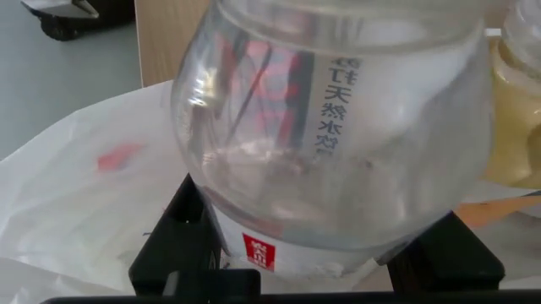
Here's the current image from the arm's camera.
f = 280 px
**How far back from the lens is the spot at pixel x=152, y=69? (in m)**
0.286 m

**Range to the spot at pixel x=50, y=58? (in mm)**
1166 mm

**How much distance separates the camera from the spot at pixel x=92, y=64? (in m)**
1.147 m

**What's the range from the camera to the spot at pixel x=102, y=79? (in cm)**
109.9 cm

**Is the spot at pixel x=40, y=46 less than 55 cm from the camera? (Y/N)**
N

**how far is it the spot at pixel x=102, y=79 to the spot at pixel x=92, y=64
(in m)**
0.116 m

